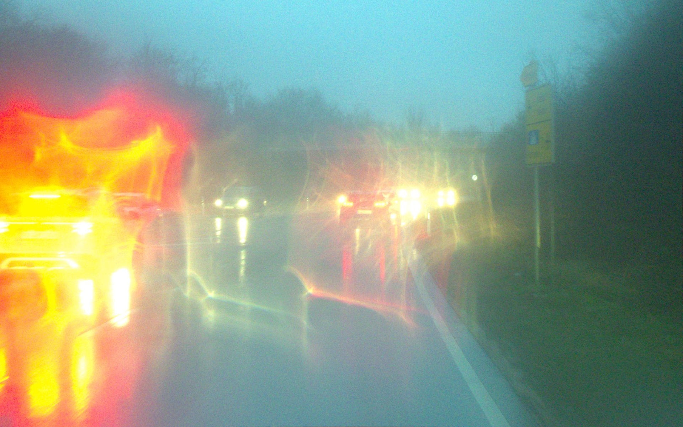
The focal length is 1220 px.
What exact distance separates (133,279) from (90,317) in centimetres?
82

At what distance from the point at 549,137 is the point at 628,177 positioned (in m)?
10.1

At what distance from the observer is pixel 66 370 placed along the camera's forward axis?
1764cm

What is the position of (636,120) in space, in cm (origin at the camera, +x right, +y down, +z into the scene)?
(750, -223, 3077)

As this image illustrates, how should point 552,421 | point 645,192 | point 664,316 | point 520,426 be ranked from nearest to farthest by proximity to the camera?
point 520,426 < point 552,421 < point 664,316 < point 645,192

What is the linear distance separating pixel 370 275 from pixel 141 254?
80.6 ft

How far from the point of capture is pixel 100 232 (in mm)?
17689

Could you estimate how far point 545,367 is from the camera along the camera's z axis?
11.1 meters

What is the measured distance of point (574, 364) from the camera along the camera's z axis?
433 inches

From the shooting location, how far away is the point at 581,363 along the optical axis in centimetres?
1109

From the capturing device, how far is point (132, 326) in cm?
1769

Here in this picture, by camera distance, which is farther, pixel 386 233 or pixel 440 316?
pixel 386 233

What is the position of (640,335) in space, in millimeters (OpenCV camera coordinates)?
(3456, 1433, 13974)

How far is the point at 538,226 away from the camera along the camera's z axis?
63.1 feet

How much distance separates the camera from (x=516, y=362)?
11.5 metres

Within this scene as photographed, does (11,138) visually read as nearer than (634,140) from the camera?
No

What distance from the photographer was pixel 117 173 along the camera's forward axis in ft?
58.5

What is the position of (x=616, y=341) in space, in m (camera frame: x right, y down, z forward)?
(2.97, 1.41, 13.07)

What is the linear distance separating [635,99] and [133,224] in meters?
16.7

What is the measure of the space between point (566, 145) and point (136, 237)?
6539mm

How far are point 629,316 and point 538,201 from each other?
10.2ft

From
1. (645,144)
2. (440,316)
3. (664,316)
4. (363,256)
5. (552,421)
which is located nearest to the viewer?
(552,421)

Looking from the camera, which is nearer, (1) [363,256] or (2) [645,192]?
(2) [645,192]
